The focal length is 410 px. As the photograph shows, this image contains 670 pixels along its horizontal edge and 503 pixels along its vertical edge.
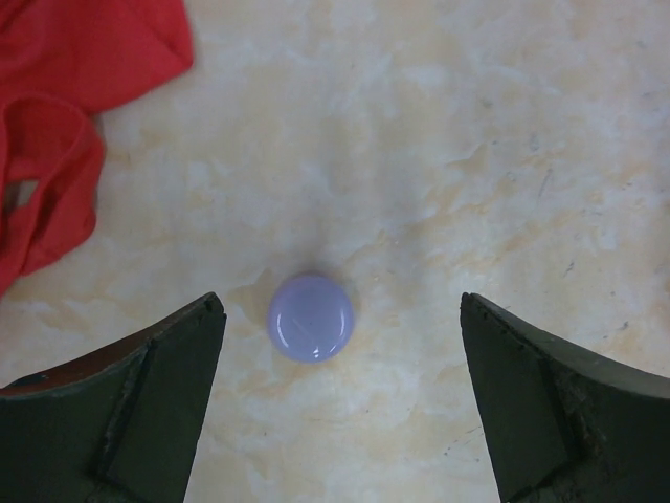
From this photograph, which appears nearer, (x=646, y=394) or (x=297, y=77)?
(x=646, y=394)

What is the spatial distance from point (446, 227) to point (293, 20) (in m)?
0.150

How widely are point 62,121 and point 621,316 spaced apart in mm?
347

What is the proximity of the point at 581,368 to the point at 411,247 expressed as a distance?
0.167m

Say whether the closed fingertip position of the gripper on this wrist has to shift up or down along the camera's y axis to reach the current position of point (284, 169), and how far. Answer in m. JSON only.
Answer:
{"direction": "up", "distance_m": 0.067}

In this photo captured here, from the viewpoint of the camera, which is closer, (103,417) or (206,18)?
(103,417)

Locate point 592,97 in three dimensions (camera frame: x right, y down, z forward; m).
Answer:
(0.155, -0.095, 0.249)

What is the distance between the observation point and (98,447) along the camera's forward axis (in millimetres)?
74

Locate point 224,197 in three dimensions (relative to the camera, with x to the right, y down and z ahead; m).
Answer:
(-0.067, -0.032, 0.237)

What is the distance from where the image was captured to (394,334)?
248 millimetres

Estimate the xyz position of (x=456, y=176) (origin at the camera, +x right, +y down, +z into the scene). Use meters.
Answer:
(0.070, -0.045, 0.246)

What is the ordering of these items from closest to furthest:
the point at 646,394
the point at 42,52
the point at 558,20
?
the point at 646,394 → the point at 42,52 → the point at 558,20

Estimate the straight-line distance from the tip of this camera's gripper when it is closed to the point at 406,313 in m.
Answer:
0.108

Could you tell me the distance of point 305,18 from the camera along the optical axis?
235 mm

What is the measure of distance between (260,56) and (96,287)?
0.163m

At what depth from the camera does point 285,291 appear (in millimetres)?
224

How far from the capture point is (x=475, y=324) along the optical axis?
0.131m

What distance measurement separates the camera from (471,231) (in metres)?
0.248

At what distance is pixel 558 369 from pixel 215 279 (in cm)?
19.6

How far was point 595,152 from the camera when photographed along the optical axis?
251mm

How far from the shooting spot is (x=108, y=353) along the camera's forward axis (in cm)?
9.2

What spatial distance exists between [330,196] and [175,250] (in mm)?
95

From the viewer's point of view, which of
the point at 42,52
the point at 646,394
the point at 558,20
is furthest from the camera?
the point at 558,20

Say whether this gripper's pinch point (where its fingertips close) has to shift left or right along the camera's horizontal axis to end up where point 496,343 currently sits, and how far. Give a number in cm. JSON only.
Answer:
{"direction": "right", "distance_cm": 4.3}

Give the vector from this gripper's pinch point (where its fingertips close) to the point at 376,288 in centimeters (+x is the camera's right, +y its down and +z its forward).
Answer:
(2.1, 0.3, 9.7)

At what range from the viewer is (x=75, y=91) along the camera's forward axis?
21.8cm

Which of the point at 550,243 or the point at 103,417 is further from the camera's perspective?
the point at 550,243
